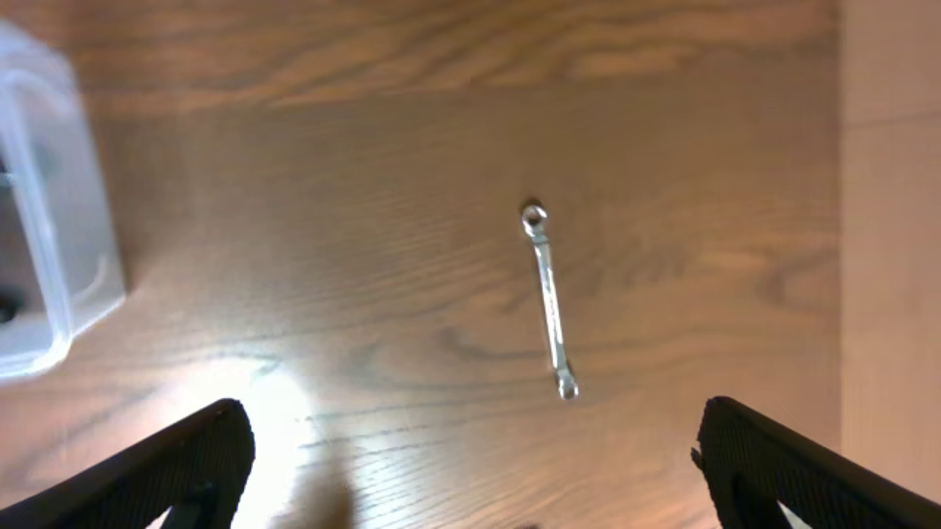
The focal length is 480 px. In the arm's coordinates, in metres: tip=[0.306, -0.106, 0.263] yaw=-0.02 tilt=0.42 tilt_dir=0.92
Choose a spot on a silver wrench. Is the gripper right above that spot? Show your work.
Silver wrench: at (534, 213)
Spot straight below the gripper: (374, 275)
Gap right in the image ≈ 0.126 m
Gap up in the image ≈ 0.048 m
Image right, in the arm's axes = (cos(yaw), sin(yaw)) = (cos(-0.02), sin(-0.02)) = (1.000, -0.020)
Image up, in the arm's axes = (-sin(yaw), cos(yaw)) = (0.020, 1.000)
Move = gap right × image right + gap up × image up = 0.126 × (1.000, -0.020) + 0.048 × (0.020, 1.000) = (0.127, 0.045) m
New position = tip + move = (0.306, -0.106) + (0.127, 0.045) = (0.433, -0.061) m
Distance to move = √(0.127² + 0.045²) = 0.135 m
Lined up (within 0.02 m)? 0.135 ≥ 0.02, so no
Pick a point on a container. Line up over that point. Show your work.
Container: at (61, 263)
Spot straight below the gripper: (374, 275)
Gap right in the image ≈ -0.160 m
Gap up in the image ≈ 0.019 m
Image right, in the arm's axes = (cos(yaw), sin(yaw)) = (cos(-0.02), sin(-0.02)) = (1.000, -0.020)
Image up, in the arm's axes = (-sin(yaw), cos(yaw)) = (0.020, 1.000)
Move = gap right × image right + gap up × image up = -0.160 × (1.000, -0.020) + 0.019 × (0.020, 1.000) = (-0.160, 0.022) m
New position = tip + move = (0.306, -0.106) + (-0.160, 0.022) = (0.146, -0.084) m
Distance to move = √((-0.160)² + 0.022²) = 0.162 m
Already lined up (within 0.02 m)? 0.162 ≥ 0.02, so no
